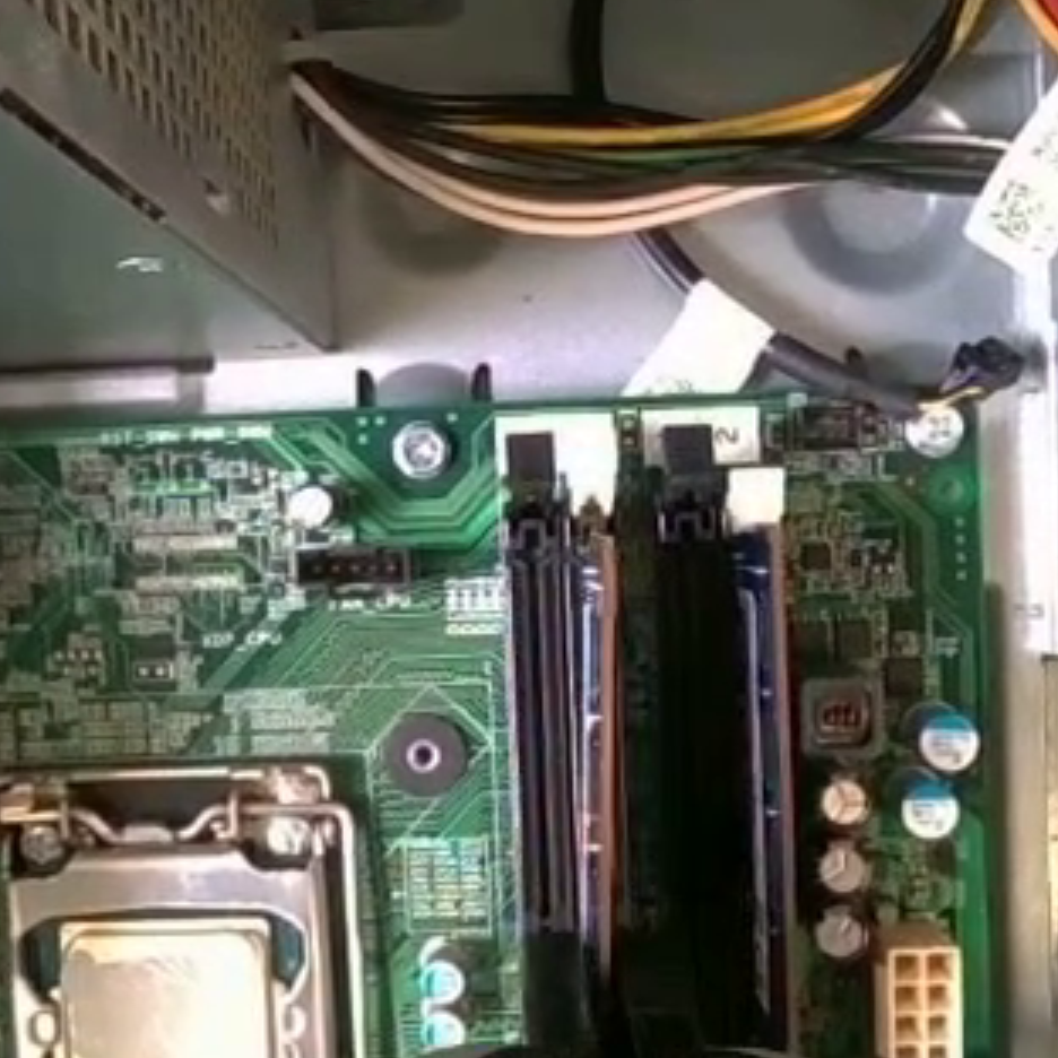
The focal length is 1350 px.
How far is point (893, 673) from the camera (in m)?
0.189
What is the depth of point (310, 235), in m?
0.182
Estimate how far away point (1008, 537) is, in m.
0.196
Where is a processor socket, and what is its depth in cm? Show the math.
Position in the image: (181, 896)
Endpoints: (13, 976), (350, 936)
Size in the image = √((350 - 13)² + (976 - 936)²) = 339 px
Physical size ≈ 4.9 cm
Distance = focal length · physical size / size in the image = 1350 · 4.9 / 339 = 19.5 cm
